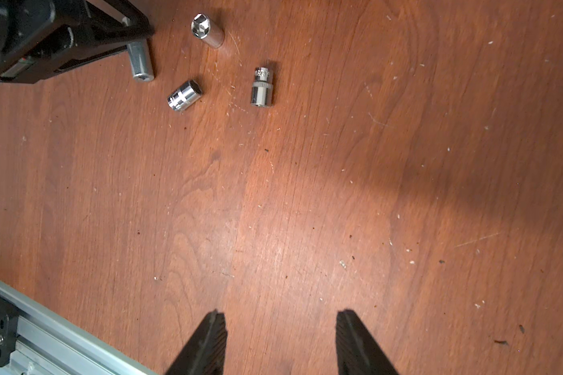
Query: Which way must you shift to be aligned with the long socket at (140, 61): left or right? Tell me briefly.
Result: To bring the tool in line with the long socket at (140, 61), nudge it left.
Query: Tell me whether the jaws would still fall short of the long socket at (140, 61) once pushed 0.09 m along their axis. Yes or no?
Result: Yes.
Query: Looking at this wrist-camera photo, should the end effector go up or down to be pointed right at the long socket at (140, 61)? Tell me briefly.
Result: In the gripper's camera frame, the direction toward the long socket at (140, 61) is up.
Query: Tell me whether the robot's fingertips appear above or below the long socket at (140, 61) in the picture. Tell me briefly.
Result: In the picture, the robot's fingertips are below the long socket at (140, 61).
